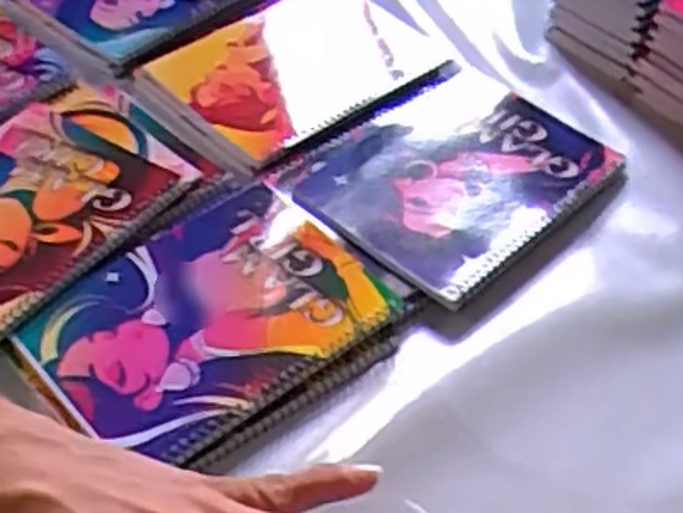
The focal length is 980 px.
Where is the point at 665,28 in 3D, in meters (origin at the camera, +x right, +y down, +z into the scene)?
(0.237, -0.167, 0.713)

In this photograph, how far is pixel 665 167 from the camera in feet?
2.323

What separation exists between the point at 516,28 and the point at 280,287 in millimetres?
378

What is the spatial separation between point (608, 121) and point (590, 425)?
0.894 ft

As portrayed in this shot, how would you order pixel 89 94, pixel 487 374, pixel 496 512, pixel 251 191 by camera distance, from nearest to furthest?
pixel 496 512 → pixel 487 374 → pixel 251 191 → pixel 89 94

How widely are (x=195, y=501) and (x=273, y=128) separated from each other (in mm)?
445

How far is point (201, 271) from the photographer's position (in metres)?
0.620

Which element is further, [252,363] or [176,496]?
[252,363]

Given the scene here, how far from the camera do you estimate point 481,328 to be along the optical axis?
2.031ft

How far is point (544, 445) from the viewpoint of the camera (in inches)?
22.13

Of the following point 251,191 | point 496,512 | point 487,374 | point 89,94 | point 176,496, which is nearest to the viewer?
point 176,496

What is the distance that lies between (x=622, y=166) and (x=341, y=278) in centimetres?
22.7

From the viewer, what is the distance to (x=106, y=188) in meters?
0.664

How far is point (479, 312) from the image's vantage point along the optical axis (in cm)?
61.9

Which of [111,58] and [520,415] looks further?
[111,58]

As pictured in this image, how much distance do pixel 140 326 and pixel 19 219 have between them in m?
0.122

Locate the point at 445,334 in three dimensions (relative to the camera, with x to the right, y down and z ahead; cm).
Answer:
(6.6, 4.9, 61.6)

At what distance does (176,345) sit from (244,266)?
0.072m

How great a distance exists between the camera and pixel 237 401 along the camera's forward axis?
1.810 feet

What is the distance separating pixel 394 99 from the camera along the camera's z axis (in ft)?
2.381

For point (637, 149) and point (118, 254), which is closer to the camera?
point (118, 254)

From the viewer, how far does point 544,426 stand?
56.9 centimetres

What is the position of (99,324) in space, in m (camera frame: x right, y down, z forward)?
(-0.146, 0.041, 0.589)
